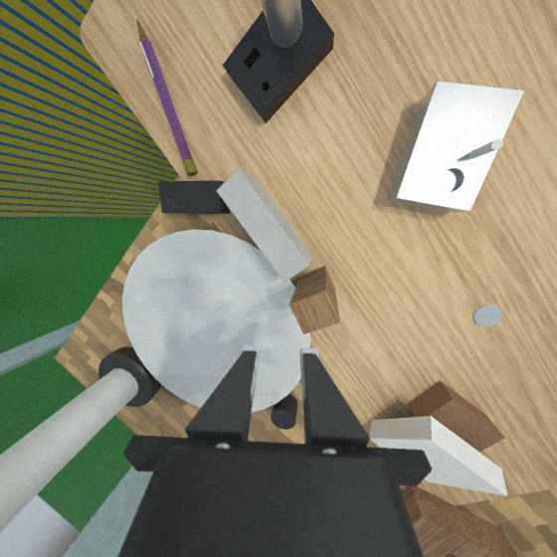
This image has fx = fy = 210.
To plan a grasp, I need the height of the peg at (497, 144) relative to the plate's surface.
~2 centimetres
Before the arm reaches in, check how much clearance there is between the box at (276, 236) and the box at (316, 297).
~1 centimetre
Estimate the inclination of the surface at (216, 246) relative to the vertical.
~69 deg
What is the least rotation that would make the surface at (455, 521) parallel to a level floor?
~90 deg
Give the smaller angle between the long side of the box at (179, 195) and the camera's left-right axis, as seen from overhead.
~1 deg
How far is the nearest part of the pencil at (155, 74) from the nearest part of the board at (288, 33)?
~6 centimetres
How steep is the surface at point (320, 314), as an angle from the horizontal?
~0 deg
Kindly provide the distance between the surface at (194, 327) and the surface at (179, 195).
~16 centimetres
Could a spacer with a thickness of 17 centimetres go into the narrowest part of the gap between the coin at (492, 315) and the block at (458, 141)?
nope
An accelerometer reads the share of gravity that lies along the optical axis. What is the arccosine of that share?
~20 deg
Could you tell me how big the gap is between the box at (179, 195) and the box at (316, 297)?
~10 centimetres
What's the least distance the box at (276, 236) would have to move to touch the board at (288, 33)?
~5 centimetres
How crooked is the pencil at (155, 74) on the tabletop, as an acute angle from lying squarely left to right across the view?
~73 deg
